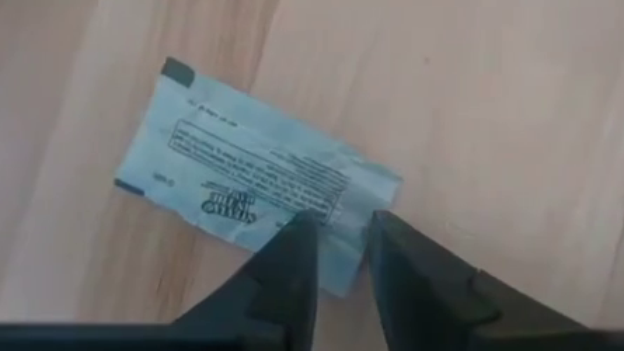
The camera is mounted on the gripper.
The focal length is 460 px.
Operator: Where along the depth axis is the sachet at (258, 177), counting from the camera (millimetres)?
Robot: 79 millimetres
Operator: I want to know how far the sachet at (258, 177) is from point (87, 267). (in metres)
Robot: 0.035 metres
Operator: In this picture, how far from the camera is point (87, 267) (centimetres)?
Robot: 8.0 centimetres
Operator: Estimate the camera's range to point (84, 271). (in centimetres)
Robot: 8.0 centimetres
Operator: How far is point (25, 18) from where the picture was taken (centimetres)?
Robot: 8.2 centimetres
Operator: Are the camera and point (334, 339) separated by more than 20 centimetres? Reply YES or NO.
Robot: NO
